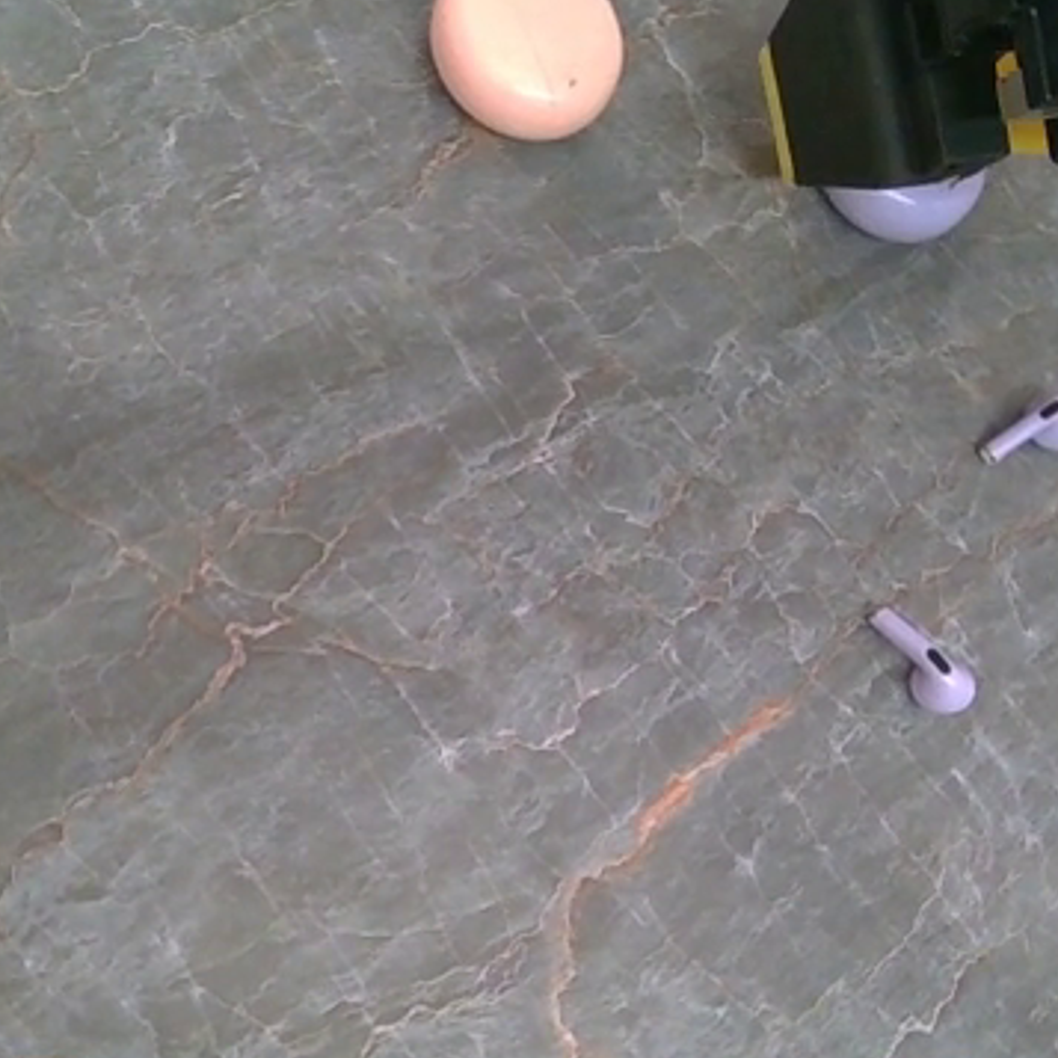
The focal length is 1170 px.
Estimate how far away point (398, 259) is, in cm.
28.4
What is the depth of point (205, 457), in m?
0.261
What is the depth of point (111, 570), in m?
0.250
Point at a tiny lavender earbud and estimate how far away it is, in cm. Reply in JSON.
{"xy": [937, 680], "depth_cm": 29.3}
